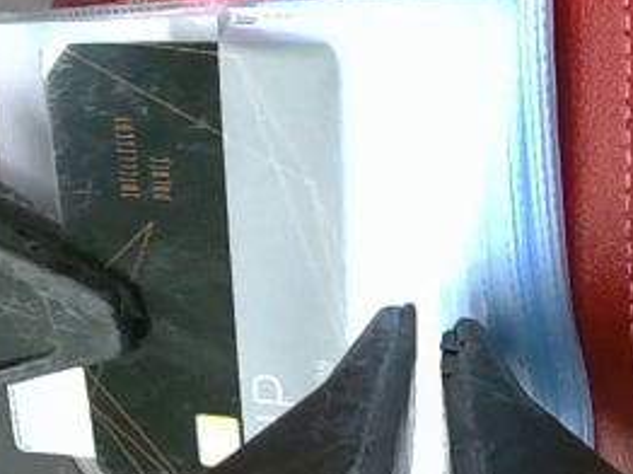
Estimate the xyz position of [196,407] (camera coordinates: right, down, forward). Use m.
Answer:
(-0.022, 0.032, 0.183)

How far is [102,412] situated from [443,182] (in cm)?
8.9

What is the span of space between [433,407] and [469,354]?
0.040m

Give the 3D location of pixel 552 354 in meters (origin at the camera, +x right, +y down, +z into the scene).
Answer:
(0.035, 0.017, 0.136)

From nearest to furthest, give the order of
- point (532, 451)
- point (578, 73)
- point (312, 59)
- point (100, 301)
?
point (532, 451) → point (578, 73) → point (312, 59) → point (100, 301)

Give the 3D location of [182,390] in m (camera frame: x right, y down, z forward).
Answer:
(-0.024, 0.029, 0.183)

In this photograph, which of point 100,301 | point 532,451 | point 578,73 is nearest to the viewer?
point 532,451

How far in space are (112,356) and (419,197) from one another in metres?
0.067

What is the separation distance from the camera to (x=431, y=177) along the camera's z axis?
0.480 ft

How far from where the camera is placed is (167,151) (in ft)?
0.561

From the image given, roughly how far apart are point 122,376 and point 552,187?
0.097 metres

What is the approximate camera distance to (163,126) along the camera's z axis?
6.71 inches

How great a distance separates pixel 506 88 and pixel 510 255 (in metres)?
0.025

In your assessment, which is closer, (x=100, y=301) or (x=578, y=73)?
(x=578, y=73)

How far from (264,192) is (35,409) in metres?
0.077

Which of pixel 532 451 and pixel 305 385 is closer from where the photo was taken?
pixel 532 451

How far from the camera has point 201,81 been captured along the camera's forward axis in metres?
0.164

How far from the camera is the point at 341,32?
0.150 meters

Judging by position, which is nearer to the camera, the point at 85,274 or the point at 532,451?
the point at 532,451

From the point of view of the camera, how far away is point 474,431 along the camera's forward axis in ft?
0.310

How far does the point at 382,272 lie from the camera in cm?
15.6

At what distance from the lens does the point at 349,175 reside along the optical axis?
15.5 cm

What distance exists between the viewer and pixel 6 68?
19.0 centimetres
